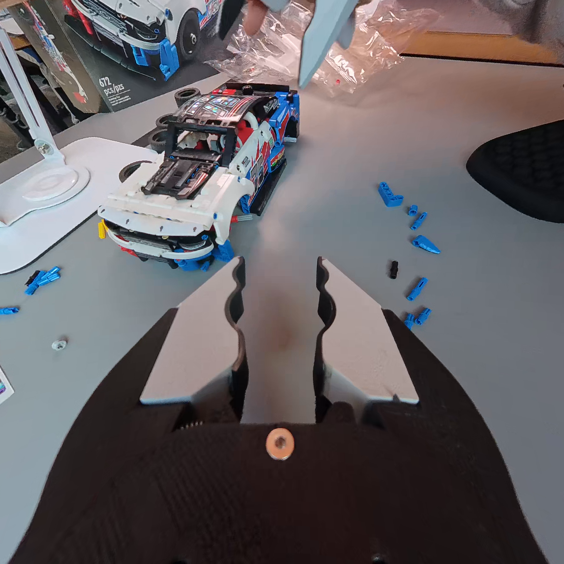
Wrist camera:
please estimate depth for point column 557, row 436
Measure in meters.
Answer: 0.133 m.
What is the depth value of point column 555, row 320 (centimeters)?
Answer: Maybe 16.8 cm.
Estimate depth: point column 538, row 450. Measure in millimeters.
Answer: I'd say 130 mm.
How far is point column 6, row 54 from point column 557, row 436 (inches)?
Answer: 21.8 in or so.
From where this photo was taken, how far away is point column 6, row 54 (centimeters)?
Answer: I'd estimate 24.4 cm.
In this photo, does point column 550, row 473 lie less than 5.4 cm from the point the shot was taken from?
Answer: no
